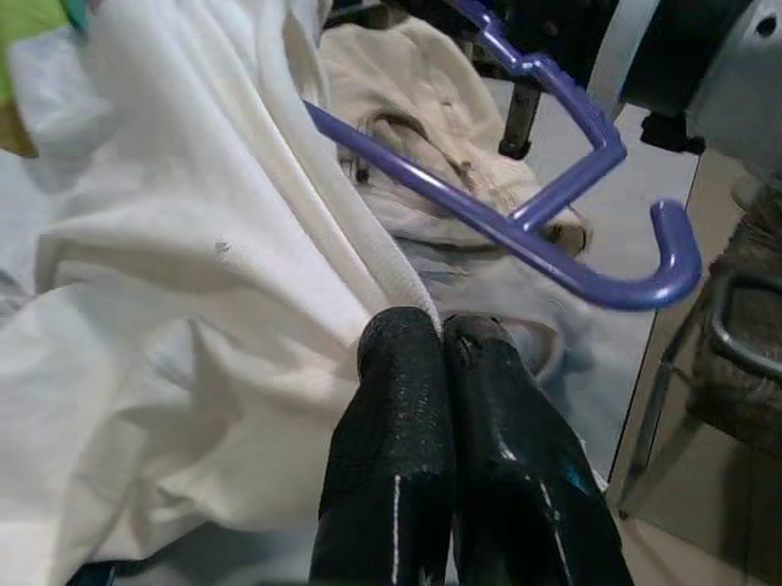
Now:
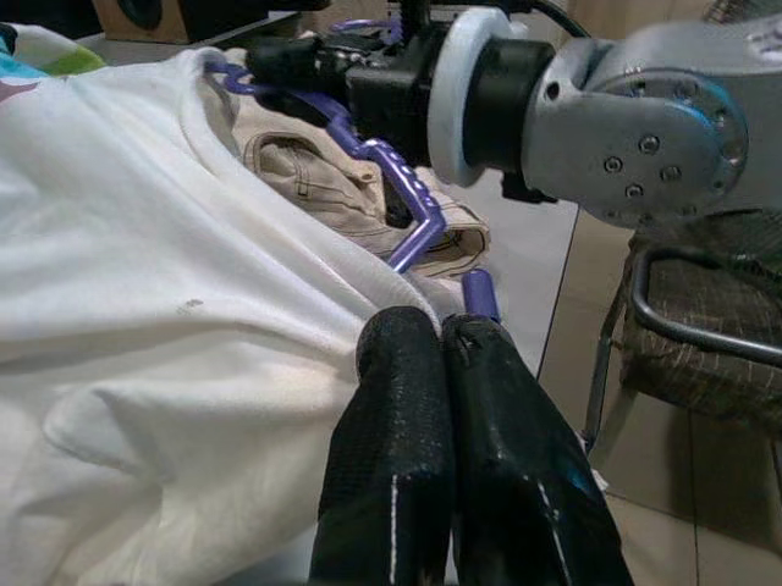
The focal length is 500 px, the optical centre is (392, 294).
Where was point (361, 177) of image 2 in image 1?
[460, 164]
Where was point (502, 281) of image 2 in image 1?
hidden
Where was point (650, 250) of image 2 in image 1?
[734, 276]
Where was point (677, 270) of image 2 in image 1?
[763, 301]
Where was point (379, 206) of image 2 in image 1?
[474, 195]
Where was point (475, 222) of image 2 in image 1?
[578, 223]
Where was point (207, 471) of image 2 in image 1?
hidden
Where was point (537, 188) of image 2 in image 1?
moved
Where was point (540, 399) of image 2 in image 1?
on the gripper
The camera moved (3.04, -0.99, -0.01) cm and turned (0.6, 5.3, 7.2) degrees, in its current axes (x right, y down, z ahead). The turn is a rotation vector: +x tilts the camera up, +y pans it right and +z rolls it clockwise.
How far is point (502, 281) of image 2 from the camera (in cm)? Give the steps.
Same point in image 1: hidden, so can't triangulate
Depth by eye ≈ 34.8 cm
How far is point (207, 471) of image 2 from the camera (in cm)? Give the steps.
Same point in image 1: hidden, so can't triangulate
Depth by eye ≈ 12.3 cm
